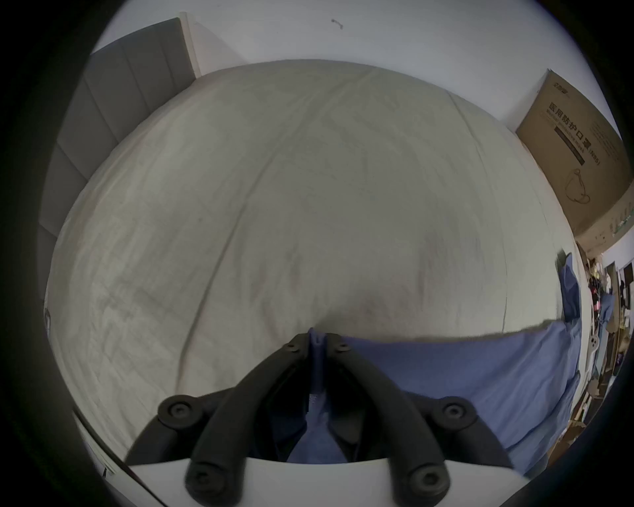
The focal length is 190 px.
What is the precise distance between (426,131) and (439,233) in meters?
0.20

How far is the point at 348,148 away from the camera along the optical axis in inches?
7.10

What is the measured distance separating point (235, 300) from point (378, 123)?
273 mm

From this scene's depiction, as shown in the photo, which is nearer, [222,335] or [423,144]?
[222,335]

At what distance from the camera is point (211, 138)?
192mm

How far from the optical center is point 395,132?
8.00 inches

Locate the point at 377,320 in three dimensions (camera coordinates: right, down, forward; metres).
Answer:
(0.039, 0.043, 0.114)

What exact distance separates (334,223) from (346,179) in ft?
0.17

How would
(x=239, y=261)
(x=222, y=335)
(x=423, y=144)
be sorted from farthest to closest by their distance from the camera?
(x=423, y=144) > (x=239, y=261) > (x=222, y=335)

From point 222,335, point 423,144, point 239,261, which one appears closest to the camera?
point 222,335

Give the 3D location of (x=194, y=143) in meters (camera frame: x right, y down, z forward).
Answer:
(-0.167, -0.152, 0.191)

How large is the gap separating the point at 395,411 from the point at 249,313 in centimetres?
10.0

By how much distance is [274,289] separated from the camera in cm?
12.0

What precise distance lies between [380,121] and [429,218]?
0.17m

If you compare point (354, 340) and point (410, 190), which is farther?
point (410, 190)

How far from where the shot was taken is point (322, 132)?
0.632 feet

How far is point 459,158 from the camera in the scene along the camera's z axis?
196 mm

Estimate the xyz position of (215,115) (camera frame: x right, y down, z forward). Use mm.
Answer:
(-170, -232, 225)

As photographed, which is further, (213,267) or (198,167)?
(198,167)

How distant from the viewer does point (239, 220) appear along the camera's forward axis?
0.14m

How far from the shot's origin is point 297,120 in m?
0.20

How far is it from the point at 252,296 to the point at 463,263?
17.3cm

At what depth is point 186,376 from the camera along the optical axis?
92 mm
